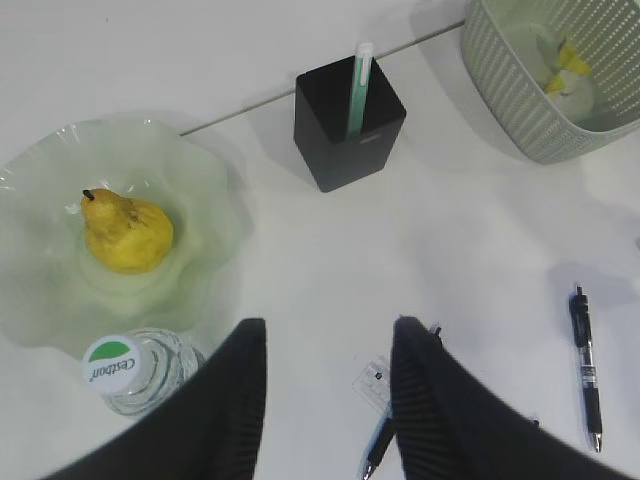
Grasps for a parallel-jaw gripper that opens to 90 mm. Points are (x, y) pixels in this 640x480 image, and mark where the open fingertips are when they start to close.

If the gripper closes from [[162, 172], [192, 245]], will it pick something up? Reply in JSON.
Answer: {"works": false, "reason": "misses"}

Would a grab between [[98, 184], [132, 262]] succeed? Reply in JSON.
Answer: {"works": true}

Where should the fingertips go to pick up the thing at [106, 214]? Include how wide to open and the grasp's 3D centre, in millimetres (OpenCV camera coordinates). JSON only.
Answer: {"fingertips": [[89, 267], [102, 173]], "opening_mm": 82, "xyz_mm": [-185, -3, 407]}

